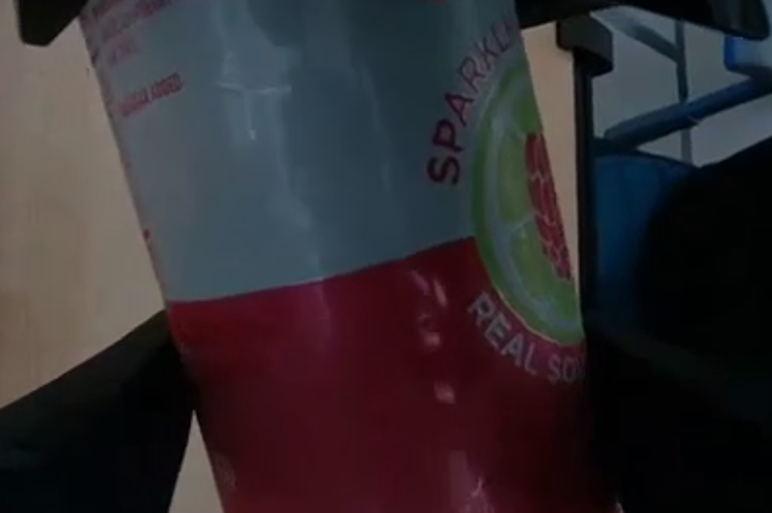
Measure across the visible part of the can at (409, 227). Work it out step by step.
Physical span ≈ 5.5 cm
Edge pixels: (159, 281), (555, 196)
Apparent span = √((555 − 159)² + (281 − 196)²) = 405 px
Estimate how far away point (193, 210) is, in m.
0.079
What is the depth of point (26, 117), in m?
0.218
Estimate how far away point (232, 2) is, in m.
0.071
